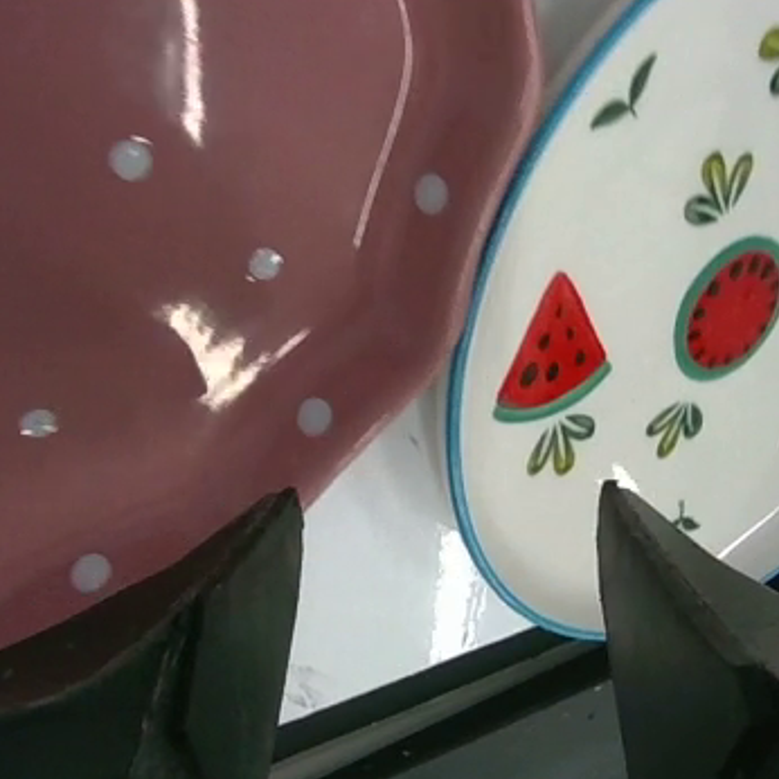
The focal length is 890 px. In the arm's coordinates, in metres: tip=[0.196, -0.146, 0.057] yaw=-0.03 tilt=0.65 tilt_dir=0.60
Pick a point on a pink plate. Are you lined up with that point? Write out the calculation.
Pink plate: pixel (118, 156)
Going straight down, the gripper lands at: (375, 444)
Gap right in the picture ≈ -0.035 m
Gap up in the picture ≈ 0.057 m
Picture right, in the arm's axes = (cos(yaw), sin(yaw)) = (cos(-0.03), sin(-0.03)) = (1.000, -0.030)
Picture up, in the arm's axes = (-sin(yaw), cos(yaw)) = (0.030, 1.000)
Move = gap right · picture right + gap up · picture up = -0.035 · (1.000, -0.030) + 0.057 · (0.030, 1.000) = (-0.033, 0.058) m
Goal = tip + move = (0.196, -0.146) + (-0.033, 0.058) = (0.163, -0.088) m
Distance to move = √((-0.033)² + 0.058²) = 0.067 m
Lined up (within 0.02 m)? 0.067 ≥ 0.02, so no
